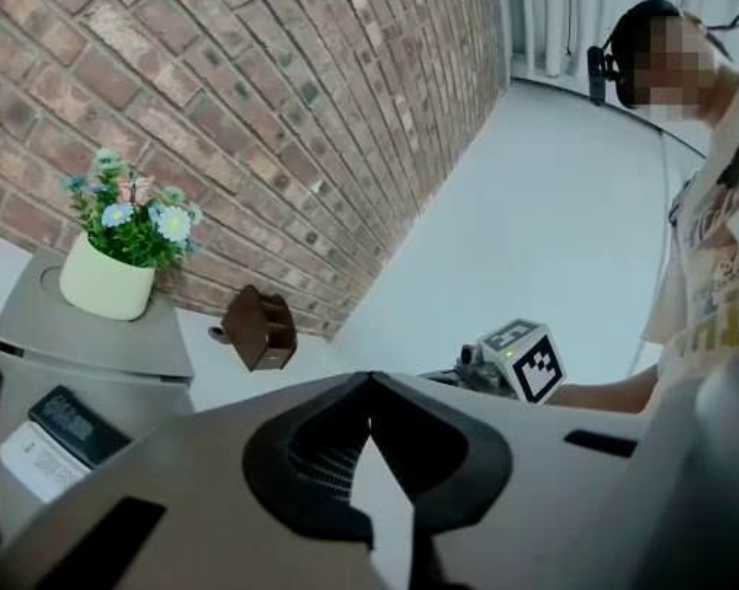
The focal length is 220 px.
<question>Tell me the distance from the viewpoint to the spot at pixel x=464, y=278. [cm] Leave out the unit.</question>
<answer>83.2</answer>
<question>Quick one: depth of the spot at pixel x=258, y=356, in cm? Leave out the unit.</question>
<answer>40.3</answer>
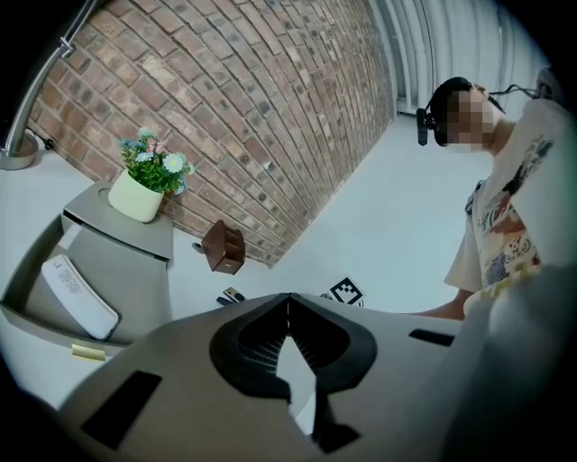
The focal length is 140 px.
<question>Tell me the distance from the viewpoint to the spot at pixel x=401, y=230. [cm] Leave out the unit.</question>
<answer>65.3</answer>
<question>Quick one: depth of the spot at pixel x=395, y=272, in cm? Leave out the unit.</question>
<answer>59.4</answer>
